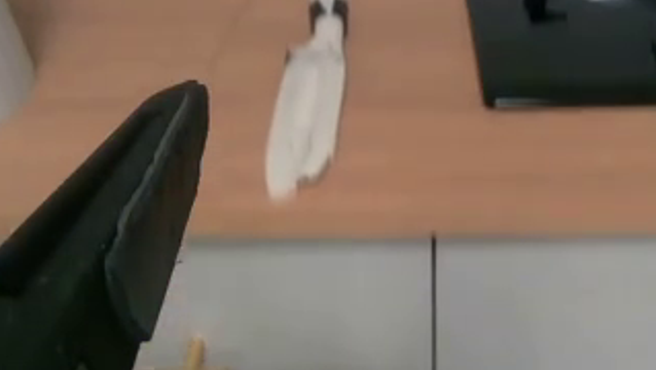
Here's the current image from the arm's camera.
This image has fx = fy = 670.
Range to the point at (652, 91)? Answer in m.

0.412

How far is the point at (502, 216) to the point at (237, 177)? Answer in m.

0.151

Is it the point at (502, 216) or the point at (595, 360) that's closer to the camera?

point at (502, 216)

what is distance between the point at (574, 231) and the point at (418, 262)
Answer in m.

0.090

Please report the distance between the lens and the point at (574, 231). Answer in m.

0.360

